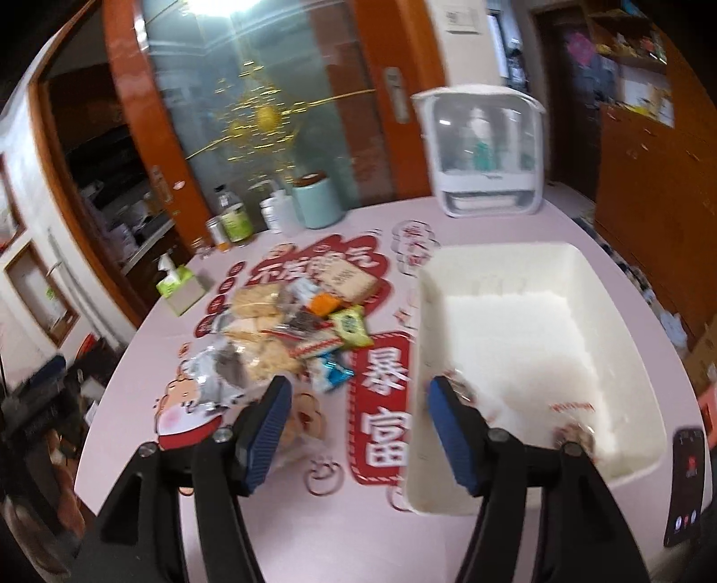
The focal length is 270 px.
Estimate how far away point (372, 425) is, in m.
0.292
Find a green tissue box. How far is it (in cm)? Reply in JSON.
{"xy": [177, 287], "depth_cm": 54.4}
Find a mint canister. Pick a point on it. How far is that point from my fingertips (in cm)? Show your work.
Where the fingertips would meet: pixel (361, 384), depth ≈ 12.9 cm
Mint canister: pixel (316, 204), depth ≈ 65.1 cm
Forward = object depth - fingertip depth = 65.1 - 12.9 = 52.2 cm
Right of the fingertips ≈ -10.9 cm
Down from the fingertips ≈ -29.9 cm
Straight-line distance = √(forward² + right² + down²) = √(52.2² + (-10.9)² + (-29.9)²) = 61.1 cm
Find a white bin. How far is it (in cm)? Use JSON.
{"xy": [573, 269], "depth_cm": 30.2}
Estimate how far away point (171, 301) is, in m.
0.541
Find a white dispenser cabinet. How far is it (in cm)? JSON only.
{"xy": [485, 153], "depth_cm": 48.1}
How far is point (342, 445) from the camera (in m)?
0.281
